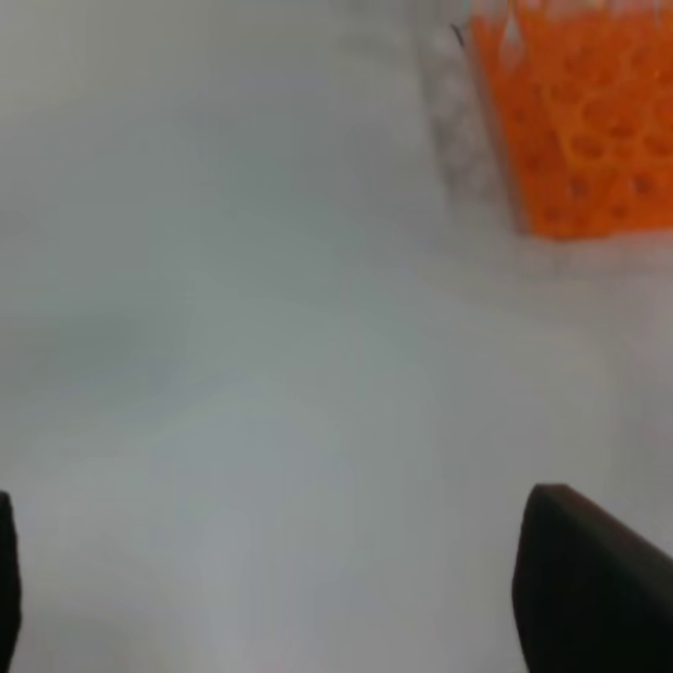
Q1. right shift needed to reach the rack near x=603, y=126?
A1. yes

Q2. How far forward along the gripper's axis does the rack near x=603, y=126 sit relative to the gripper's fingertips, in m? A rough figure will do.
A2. 0.32

